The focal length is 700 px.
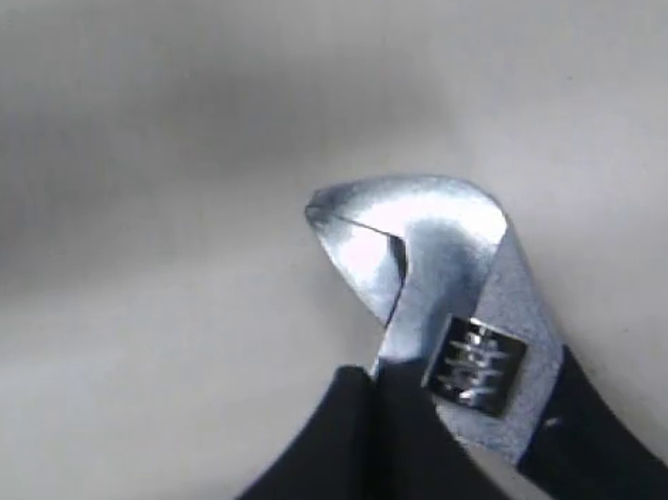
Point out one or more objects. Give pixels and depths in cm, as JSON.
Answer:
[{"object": "silver adjustable wrench", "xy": [448, 266], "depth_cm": 13.2}]

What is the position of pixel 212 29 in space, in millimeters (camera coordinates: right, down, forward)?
(-27, -48, 154)

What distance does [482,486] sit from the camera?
7.9cm

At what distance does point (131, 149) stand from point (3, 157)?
0.030 metres

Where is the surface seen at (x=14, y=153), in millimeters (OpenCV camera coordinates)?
(-72, -22, 161)

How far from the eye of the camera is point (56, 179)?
0.159 m

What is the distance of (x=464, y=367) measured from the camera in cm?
12.9

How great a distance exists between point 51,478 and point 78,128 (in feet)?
0.254

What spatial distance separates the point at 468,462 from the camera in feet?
0.279

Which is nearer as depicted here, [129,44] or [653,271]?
[653,271]

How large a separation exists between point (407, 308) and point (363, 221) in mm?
19

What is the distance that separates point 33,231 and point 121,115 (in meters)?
0.033

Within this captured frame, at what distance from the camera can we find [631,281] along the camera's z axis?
0.445 ft

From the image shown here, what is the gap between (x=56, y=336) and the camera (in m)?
0.157

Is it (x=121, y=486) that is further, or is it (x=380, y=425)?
(x=121, y=486)

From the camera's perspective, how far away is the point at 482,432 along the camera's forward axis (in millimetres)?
129

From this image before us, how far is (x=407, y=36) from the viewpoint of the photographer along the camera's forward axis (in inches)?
5.73

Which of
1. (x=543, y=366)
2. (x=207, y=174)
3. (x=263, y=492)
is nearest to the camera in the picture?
(x=263, y=492)
